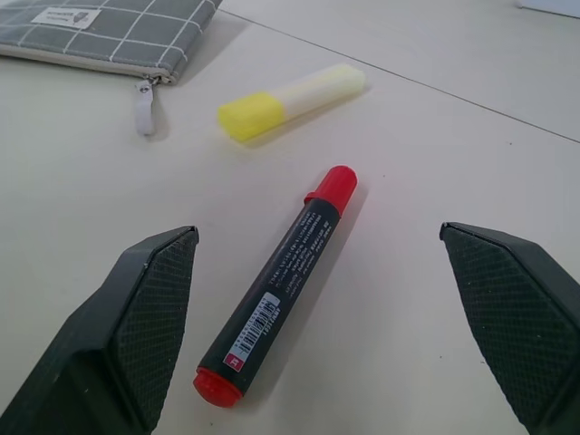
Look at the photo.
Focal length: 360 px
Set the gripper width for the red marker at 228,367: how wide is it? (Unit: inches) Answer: Approximately 0.7 in.
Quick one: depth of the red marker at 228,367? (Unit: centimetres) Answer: Approximately 12.5 cm.
